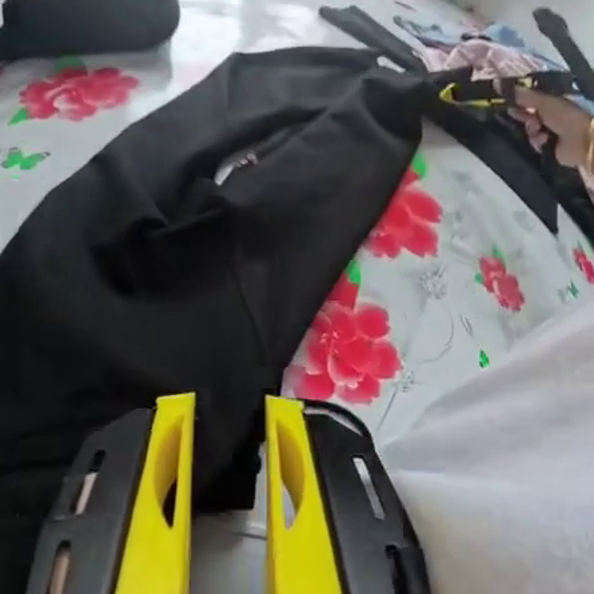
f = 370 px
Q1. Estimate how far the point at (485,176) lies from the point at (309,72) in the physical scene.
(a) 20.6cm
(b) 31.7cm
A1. b

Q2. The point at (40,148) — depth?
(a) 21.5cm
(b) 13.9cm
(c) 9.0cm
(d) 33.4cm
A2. d

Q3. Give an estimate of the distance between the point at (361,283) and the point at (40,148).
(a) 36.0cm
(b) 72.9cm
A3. a

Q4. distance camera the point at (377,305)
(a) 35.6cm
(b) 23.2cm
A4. a

